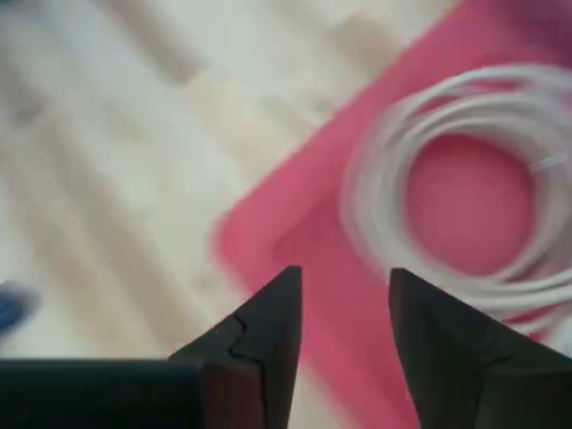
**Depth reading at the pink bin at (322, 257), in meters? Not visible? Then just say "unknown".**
0.266

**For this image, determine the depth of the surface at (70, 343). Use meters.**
0.298

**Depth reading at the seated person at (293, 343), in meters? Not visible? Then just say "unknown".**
unknown

